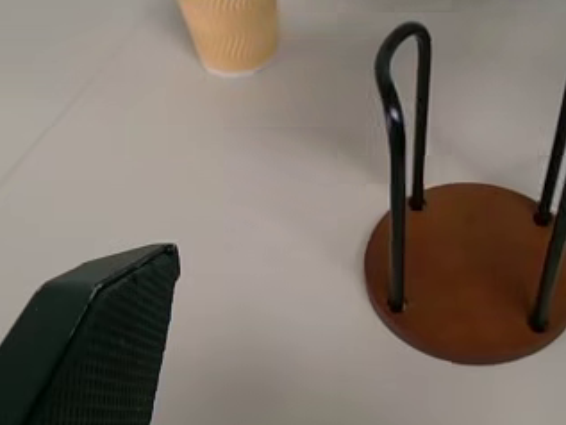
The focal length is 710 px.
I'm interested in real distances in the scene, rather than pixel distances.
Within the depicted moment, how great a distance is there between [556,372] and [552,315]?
26 millimetres

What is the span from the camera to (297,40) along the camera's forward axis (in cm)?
47.9

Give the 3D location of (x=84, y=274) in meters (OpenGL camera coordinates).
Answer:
(-0.024, -0.007, -0.087)

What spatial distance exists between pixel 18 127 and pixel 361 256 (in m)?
0.244

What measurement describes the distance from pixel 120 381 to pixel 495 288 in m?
0.268

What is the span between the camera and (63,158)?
43.4 centimetres

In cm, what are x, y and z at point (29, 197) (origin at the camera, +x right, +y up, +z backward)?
(-14.5, 0.9, -41.6)

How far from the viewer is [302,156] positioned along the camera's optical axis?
15.97 inches

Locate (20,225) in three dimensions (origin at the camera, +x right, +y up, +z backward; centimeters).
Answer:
(-14.5, -0.8, -40.2)

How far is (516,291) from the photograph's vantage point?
32.0 centimetres

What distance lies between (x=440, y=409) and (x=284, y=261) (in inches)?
4.28

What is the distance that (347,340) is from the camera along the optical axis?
32.5 centimetres

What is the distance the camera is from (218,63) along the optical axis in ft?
1.503

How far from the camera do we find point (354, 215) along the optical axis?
1.223 ft

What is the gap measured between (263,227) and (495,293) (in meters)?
0.125

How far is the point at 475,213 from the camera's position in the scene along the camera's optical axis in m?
0.352

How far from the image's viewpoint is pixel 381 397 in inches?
12.01

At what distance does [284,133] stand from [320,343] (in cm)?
14.5
